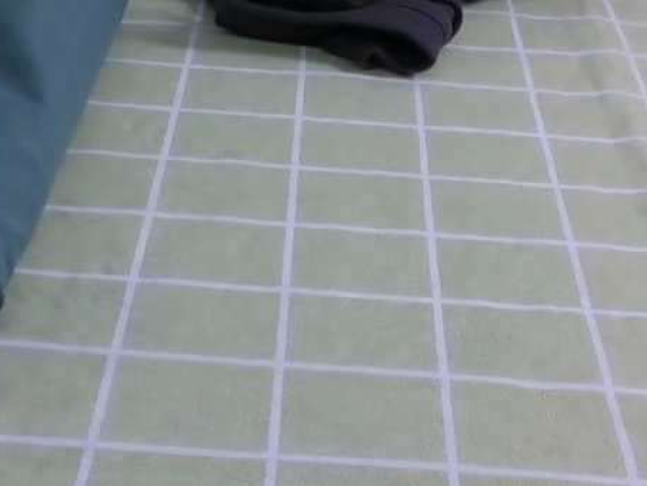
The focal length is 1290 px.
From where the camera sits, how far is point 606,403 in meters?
0.379

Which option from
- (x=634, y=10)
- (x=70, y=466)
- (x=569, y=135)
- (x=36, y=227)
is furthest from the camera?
(x=634, y=10)

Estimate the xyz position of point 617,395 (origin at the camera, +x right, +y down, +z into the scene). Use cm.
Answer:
(8.7, 4.5, 38.2)

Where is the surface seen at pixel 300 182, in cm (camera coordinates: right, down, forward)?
(-0.8, -2.2, 47.7)

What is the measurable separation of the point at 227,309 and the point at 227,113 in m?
0.133

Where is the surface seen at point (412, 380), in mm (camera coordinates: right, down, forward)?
(26, 41, 381)

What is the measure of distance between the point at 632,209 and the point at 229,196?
0.481 ft

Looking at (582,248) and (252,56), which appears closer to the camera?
(582,248)

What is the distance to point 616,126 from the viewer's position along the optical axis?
1.731 feet

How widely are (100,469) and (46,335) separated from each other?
6.2cm

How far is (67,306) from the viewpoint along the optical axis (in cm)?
40.2

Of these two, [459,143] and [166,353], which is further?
[459,143]

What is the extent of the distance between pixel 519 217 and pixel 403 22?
12.3 cm

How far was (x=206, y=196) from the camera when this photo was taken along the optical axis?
1.517 feet

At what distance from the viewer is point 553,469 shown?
353mm

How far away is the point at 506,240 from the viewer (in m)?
0.450

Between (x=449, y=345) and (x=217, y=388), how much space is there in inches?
2.93

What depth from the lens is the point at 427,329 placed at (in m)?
0.404

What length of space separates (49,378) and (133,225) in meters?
0.087

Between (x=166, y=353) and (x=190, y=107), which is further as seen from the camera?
(x=190, y=107)

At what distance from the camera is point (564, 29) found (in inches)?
23.93

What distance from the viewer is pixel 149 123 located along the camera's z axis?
0.507m

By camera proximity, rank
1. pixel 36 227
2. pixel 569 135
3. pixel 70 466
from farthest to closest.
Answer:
pixel 569 135 → pixel 36 227 → pixel 70 466
